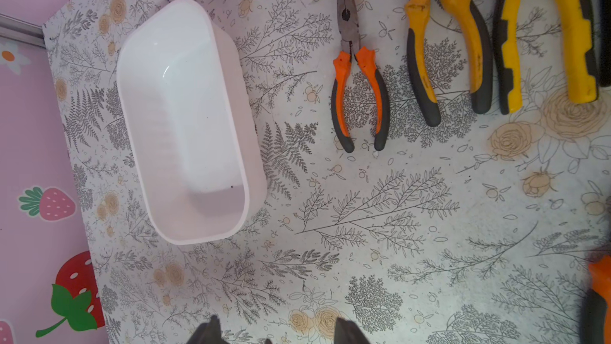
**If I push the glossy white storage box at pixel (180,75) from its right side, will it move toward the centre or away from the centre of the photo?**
away from the centre

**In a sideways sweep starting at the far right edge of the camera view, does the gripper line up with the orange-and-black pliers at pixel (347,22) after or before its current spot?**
before

